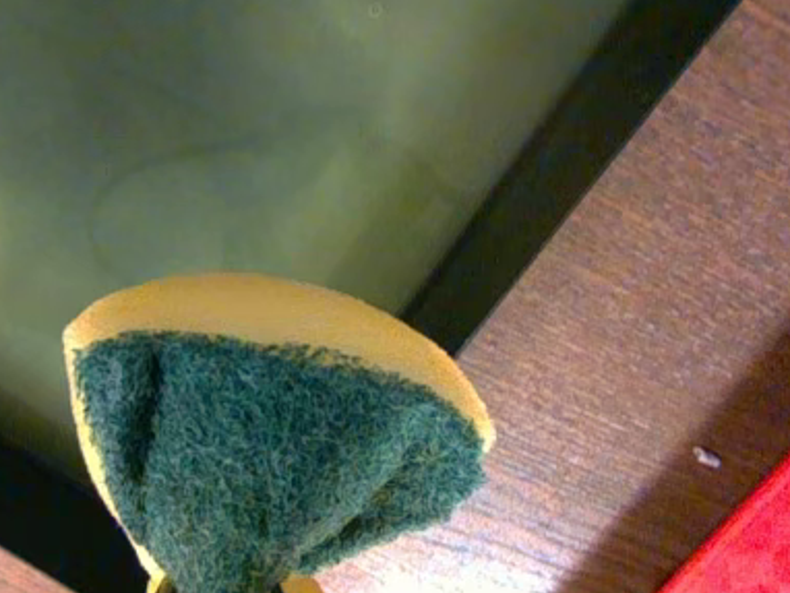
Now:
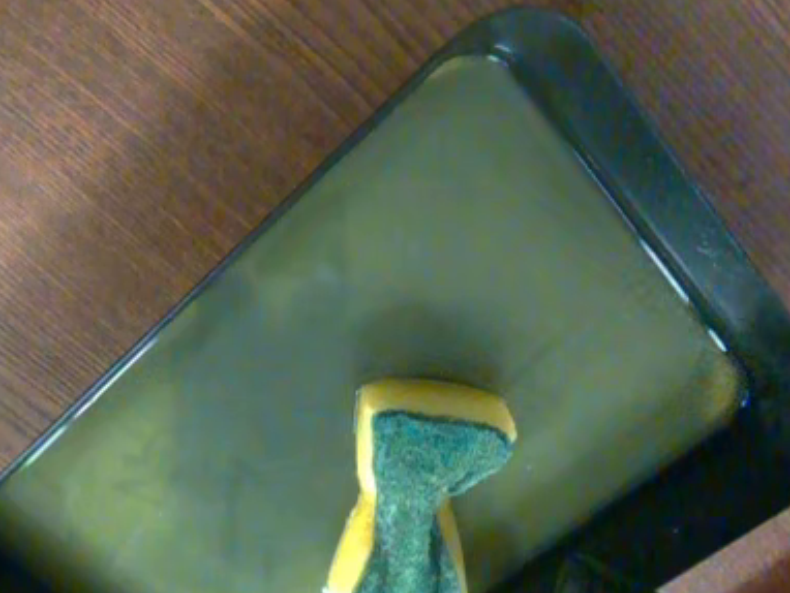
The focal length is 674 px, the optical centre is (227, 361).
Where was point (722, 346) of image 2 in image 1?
out of view
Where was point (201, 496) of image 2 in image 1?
[30, 189]
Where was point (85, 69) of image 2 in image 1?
out of view
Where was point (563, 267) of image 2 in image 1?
out of view
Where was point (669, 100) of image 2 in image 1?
out of view
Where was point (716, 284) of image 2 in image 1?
out of view
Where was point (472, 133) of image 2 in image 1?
out of view
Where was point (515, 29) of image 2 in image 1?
out of view
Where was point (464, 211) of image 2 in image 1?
out of view
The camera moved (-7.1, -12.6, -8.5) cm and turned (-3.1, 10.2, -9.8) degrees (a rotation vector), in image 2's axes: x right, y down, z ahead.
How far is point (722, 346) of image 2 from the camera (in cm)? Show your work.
Match in image 1: out of view, so can't triangulate
Depth by eye: about 23.8 cm
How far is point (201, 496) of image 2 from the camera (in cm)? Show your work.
Match in image 1: (30, 189)
Lens distortion: small
Corrected for the turn = (30, 189) rotated by (3.1, -10.2, 9.8) degrees = (-74, 92)
Shift in y = 92 - 496 = -404 px
Pixels from centre = 92 - 361 = -269 px
Depth = (focal length * move down - pixels from centre * move ahead) / shift = (674 * (-12.6) - (-269) * (-8.5)) / (-404) = (-8492.4 - 2286.5) / (-404) = -10778.9 / (-404) = 26.7 cm
